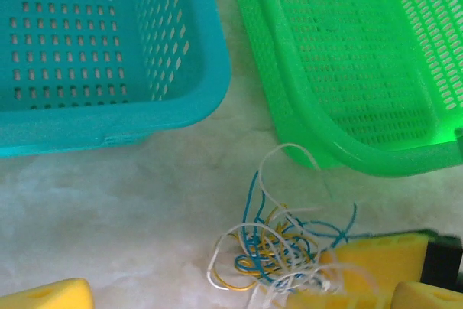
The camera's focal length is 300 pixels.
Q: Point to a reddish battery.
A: I can't answer that: there isn't a reddish battery in the photo.
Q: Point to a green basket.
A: (359,145)
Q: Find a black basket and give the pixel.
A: This photo doesn't show any black basket.
